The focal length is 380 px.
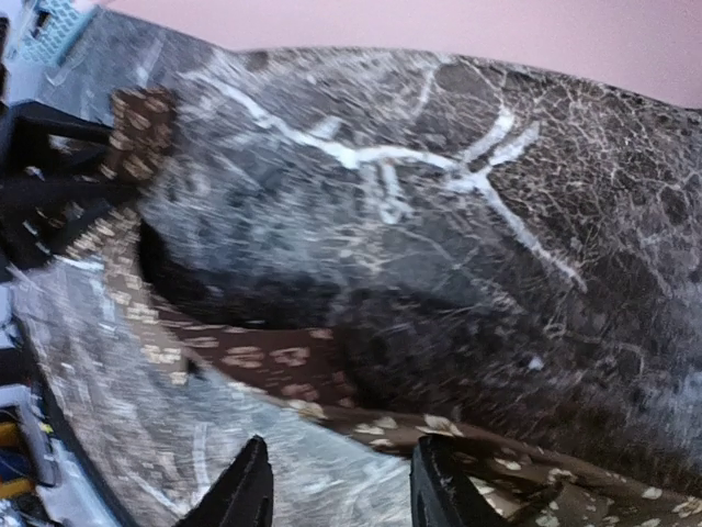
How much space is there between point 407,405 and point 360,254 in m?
0.055

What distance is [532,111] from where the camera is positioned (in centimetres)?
9.7

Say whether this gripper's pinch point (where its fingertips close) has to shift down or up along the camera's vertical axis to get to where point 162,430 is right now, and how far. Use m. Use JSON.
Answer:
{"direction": "down", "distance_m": 0.055}

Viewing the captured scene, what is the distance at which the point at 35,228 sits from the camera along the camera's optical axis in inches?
6.71

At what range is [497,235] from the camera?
105 millimetres

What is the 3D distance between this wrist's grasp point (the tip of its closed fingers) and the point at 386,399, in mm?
35

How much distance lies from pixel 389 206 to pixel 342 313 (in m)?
0.041

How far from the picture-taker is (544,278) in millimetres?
97

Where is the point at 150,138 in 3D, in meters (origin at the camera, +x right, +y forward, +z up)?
(-0.110, 0.190, 0.072)

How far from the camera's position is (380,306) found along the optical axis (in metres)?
0.126

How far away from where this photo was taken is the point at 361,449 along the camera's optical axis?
0.130 m

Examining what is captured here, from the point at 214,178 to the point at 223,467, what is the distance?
15.0 centimetres

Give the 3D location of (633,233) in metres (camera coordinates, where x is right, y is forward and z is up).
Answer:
(0.082, 0.083, 0.009)

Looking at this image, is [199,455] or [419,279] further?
[199,455]

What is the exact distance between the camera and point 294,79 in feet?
0.474

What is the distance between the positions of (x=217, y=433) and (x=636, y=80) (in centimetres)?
22.2

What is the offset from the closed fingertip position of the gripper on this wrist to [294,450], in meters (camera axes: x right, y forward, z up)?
(-0.020, 0.054, -0.028)

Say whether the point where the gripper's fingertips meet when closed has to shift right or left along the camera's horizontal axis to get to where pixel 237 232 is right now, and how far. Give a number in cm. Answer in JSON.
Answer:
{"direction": "left", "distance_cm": 4.6}

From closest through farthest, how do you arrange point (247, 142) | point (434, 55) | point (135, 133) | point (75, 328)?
1. point (434, 55)
2. point (247, 142)
3. point (135, 133)
4. point (75, 328)

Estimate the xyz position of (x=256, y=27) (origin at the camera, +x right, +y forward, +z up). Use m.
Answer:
(-0.032, 0.119, 0.088)

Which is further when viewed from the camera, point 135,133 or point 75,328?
point 75,328

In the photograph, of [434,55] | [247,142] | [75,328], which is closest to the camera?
[434,55]

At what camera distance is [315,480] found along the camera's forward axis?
0.142m

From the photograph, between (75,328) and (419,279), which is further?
(75,328)

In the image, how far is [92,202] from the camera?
0.184 metres

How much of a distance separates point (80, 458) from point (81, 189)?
34.6 cm

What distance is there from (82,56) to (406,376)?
458mm
